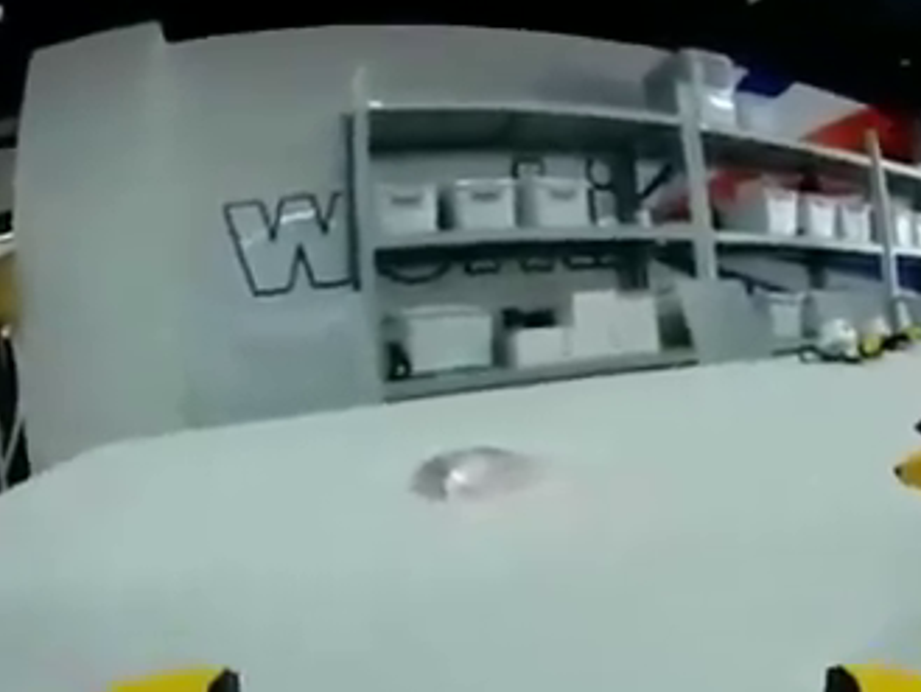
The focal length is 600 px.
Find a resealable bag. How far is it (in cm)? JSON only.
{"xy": [477, 474], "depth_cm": 44.7}
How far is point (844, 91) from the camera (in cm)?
379.7
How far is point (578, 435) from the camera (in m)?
0.633
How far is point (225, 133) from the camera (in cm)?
232.3
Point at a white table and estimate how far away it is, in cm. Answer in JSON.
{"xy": [550, 614], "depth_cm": 23.5}
